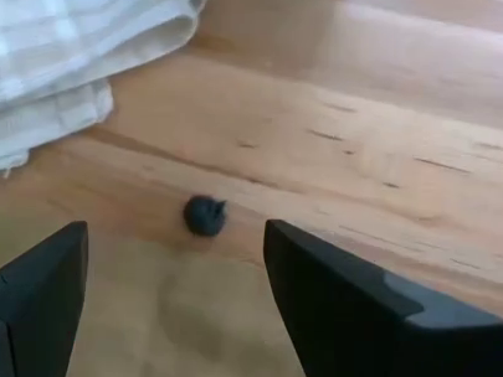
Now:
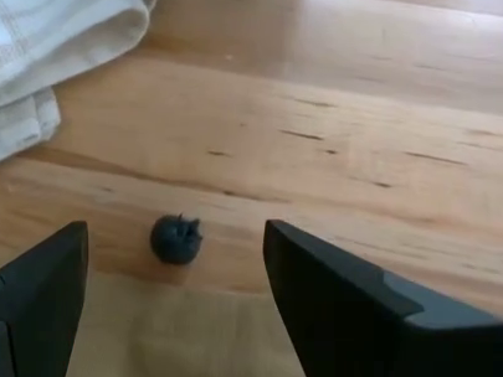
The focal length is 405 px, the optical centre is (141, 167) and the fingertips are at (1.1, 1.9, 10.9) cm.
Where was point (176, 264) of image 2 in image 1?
[203, 235]
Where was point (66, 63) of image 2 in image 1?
[122, 58]
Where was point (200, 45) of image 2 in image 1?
[241, 46]
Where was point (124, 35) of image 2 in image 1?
[174, 36]
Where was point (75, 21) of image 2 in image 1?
[132, 24]
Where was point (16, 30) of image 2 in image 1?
[82, 26]
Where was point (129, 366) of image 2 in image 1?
[156, 318]
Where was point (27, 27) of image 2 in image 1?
[91, 25]
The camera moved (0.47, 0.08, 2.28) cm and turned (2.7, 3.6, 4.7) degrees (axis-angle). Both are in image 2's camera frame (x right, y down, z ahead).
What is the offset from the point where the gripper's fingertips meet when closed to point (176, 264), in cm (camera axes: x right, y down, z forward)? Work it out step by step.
Match in image 1: (203, 235)
Lens distortion: small
Without the rotation = (203, 235) rotated by (-2.7, -3.6, -4.7) degrees = (184, 250)
Parallax in y = 250 - 264 = -14 px
Pixels from centre = 250 - 167 = 83 px
Depth = (focal length × move down - pixels from centre × move ahead) / parallax = (405 × 0.08 - 83 × 2.28) / (-14) = (32.4 - 189.24) / (-14) = -156.84 / (-14) = 11.2 cm
Right of the camera = (x - centre x) × depth / focal length = (176 - 141) × 11.2 / 405 = 1.0 cm
Down from the camera = (y - centre y) × depth / focal length = (264 - 167) × 11.2 / 405 = 2.7 cm
From the fingertips = (right, down, depth) - fingertips = (1.0, 2.7, 11.2) - (1.1, 1.9, 10.9) = (-0.1, 0.8, 0.3) cm
Between the fingers? yes
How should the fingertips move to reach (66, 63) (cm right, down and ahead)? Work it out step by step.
Match in image 1: (122, 58)
Lens distortion: small
Without the rotation = (122, 58) rotated by (-2.7, -3.6, -4.7) degrees = (89, 81)
Parallax in x = 89 - 66 = 23 px
Pixels from centre = 89 - 141 = -52 px
Depth = (focal length × move right - pixels from centre × move ahead) / parallax = (405 × 0.47 - (-52) × 2.28) / 23 = (190.35 - (-118.56)) / 23 = 308.91 / 23 = 13.4 cm
Right of the camera = (x - centre x) × depth / focal length = (66 - 141) × 13.4 / 405 = -2.5 cm
Down from the camera = (y - centre y) × depth / focal length = (63 - 167) × 13.4 / 405 = -3.4 cm
From the fingertips = (right, down, depth) - fingertips = (-2.5, -3.4, 13.4) - (1.1, 1.9, 10.9) = (-3.6, -5.3, 2.5) cm
Between the fingers? no
